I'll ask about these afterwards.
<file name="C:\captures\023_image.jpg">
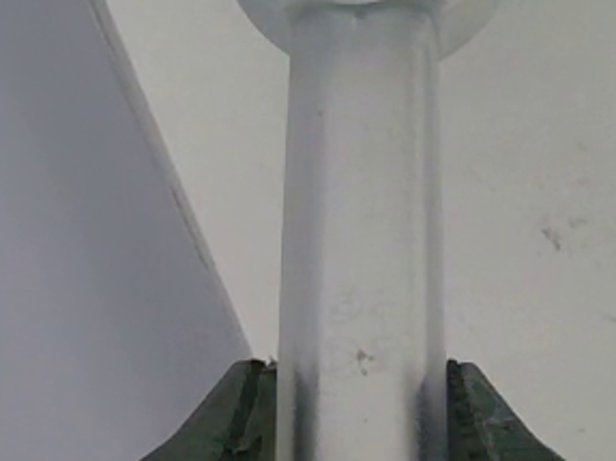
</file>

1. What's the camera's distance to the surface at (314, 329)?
Approximately 133 mm.
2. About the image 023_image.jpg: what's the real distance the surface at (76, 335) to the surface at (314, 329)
Around 314 mm.
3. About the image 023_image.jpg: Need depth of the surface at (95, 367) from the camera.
Depth: 434 mm.
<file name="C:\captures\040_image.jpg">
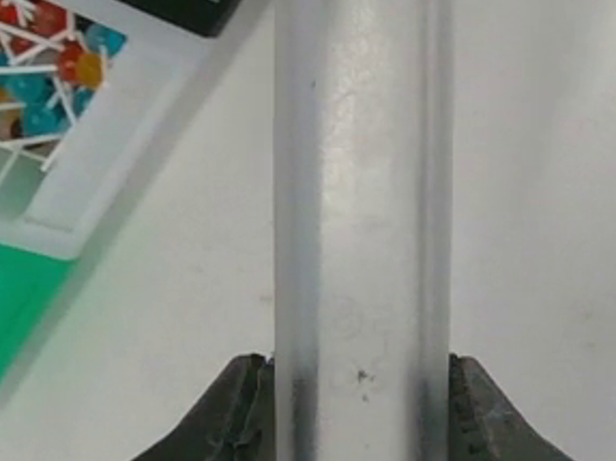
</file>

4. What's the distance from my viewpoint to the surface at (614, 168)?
Roughly 322 mm from the viewpoint.
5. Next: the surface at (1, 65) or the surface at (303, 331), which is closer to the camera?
The surface at (303, 331) is closest.
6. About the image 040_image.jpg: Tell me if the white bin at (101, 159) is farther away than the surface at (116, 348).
No
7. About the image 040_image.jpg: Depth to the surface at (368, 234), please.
128 mm or so.
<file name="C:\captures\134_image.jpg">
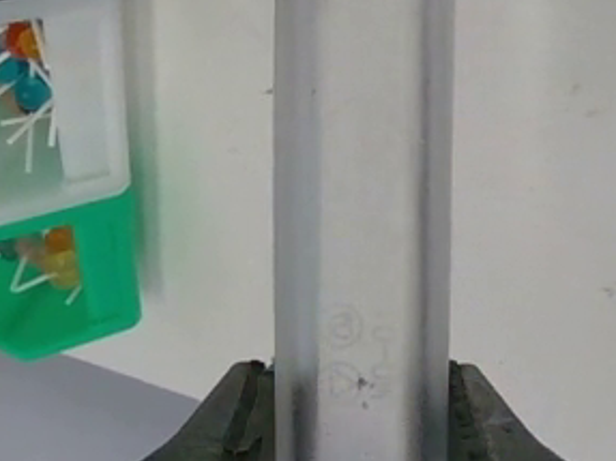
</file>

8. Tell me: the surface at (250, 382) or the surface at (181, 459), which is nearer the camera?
The closer one is the surface at (181, 459).
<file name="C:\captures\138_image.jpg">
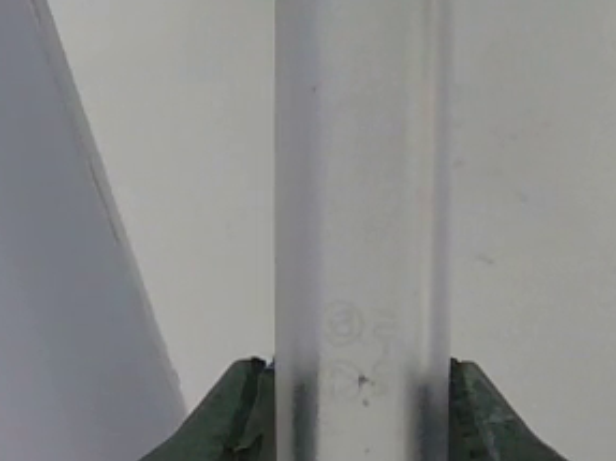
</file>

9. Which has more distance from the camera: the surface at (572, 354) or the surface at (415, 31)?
The surface at (572, 354) is more distant.
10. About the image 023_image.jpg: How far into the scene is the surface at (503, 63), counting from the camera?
That's 325 mm.
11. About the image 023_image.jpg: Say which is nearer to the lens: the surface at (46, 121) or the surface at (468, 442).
Should be the surface at (468, 442).
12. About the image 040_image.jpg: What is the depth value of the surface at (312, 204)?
129 mm.
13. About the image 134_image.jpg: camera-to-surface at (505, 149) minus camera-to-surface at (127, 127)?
That's about -60 mm.
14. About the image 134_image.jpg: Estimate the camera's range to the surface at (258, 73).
I'd say 393 mm.
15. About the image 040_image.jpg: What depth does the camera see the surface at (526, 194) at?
Its depth is about 340 mm.
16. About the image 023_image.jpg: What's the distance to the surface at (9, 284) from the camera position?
Roughly 404 mm from the viewpoint.
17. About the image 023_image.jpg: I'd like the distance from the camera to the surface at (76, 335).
The surface at (76, 335) sits about 427 mm away.
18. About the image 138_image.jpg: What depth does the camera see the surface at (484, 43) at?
Maybe 347 mm.
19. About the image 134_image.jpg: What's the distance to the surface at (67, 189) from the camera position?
431 mm or so.
